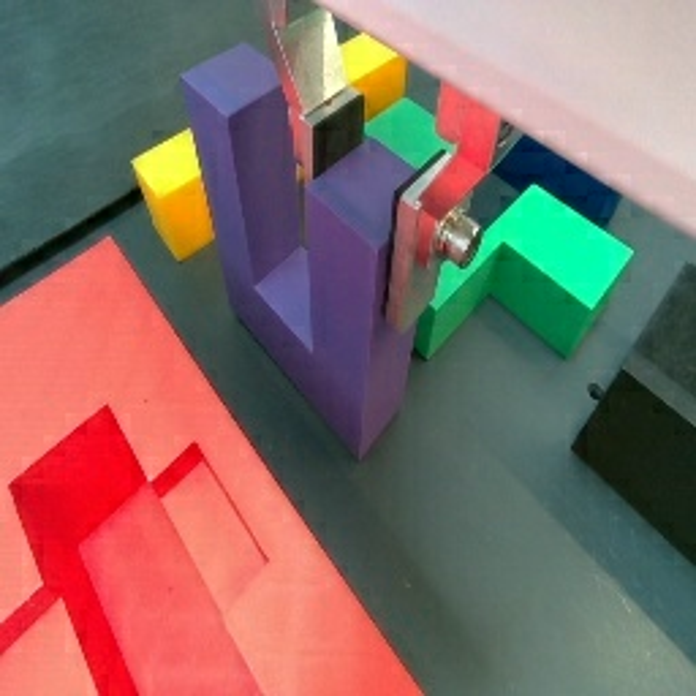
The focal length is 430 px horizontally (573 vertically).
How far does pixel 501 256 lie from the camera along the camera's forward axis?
0.227 metres

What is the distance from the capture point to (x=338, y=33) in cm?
37.0

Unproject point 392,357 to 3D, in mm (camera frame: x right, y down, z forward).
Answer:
(22, 2, 176)

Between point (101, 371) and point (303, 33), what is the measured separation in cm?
11.2

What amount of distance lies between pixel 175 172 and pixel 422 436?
17.5cm

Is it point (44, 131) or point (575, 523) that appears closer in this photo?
point (575, 523)

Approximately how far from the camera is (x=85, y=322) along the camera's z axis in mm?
167

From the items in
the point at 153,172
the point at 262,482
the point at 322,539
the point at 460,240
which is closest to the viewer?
the point at 460,240

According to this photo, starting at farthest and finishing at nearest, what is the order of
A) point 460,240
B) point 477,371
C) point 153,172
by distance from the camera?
1. point 153,172
2. point 477,371
3. point 460,240

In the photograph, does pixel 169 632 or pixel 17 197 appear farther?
pixel 17 197

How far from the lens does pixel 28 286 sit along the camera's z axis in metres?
0.254

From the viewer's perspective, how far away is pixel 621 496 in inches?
7.33

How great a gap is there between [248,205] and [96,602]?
0.428 feet

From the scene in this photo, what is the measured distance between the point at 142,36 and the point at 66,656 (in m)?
0.280

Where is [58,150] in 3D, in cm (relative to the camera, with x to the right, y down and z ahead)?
(-17.3, -9.3, 26.0)

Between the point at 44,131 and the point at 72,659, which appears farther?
the point at 44,131

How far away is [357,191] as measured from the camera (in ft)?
0.447

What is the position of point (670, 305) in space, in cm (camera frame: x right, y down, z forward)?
(16.2, -1.7, 20.6)

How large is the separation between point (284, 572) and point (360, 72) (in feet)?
0.852

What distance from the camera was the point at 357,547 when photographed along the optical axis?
0.179m

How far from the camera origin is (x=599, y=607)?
166 millimetres

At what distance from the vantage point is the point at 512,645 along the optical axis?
0.161 metres

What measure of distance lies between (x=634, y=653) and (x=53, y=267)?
0.330 meters
